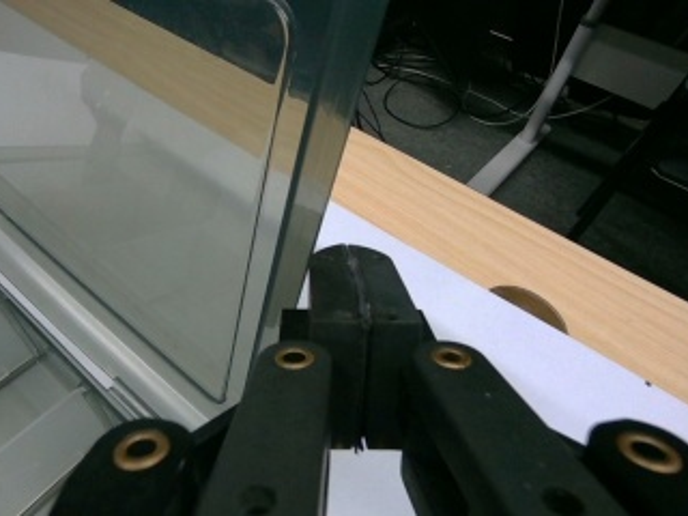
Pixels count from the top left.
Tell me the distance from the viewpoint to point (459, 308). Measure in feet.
0.8
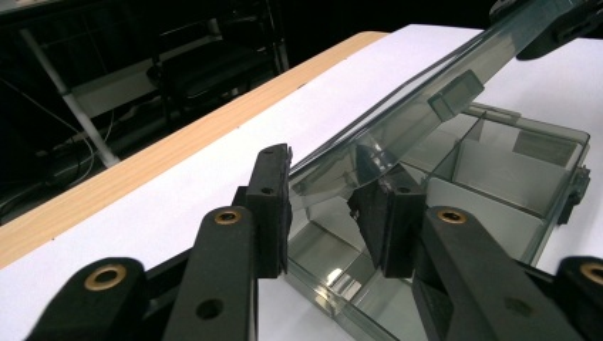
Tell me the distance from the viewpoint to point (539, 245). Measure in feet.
0.5
